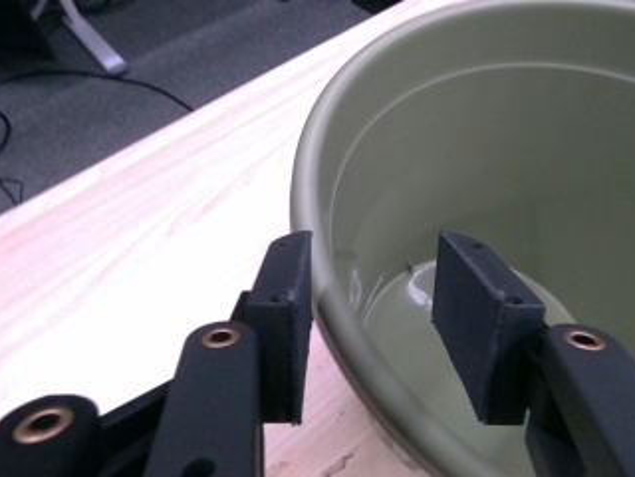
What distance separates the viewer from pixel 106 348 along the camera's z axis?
0.31m

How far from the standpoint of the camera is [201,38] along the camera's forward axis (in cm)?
158.5

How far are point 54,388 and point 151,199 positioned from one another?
164 millimetres

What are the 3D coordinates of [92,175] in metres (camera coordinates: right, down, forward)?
(-0.206, -0.057, 0.401)

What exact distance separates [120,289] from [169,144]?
15.3 centimetres

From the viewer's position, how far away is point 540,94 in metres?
0.21

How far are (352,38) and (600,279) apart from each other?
1.270 ft

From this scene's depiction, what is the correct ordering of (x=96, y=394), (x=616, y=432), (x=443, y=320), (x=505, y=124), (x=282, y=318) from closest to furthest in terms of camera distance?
(x=616, y=432) < (x=282, y=318) < (x=443, y=320) < (x=505, y=124) < (x=96, y=394)

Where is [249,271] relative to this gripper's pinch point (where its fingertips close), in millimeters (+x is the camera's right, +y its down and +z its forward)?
(-69, 19, 229)

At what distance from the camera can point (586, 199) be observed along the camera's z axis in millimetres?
222

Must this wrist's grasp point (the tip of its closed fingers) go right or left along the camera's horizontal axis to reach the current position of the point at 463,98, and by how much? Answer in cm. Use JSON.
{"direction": "right", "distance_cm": 5.7}

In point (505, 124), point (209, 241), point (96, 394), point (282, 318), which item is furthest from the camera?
point (209, 241)

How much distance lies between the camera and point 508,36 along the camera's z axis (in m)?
0.20

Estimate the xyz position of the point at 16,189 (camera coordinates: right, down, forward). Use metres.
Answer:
(-0.883, -0.143, 1.292)

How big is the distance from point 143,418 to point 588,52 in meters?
0.23

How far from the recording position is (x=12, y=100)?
59.23 inches

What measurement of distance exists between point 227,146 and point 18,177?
1.22 m

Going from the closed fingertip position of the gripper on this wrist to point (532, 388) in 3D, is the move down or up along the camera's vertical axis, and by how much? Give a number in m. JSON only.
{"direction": "down", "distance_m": 0.019}

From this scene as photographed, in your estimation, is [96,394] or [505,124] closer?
[505,124]

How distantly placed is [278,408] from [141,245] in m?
0.31

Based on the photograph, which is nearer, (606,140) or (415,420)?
(415,420)

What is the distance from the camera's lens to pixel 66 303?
0.33 meters

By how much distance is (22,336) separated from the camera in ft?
1.05

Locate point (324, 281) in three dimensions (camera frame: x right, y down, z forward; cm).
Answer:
(0.2, 1.1, 11.6)

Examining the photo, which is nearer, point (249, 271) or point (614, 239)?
point (614, 239)

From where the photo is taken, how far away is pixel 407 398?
0.09 m

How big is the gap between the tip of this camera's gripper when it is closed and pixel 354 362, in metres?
0.03
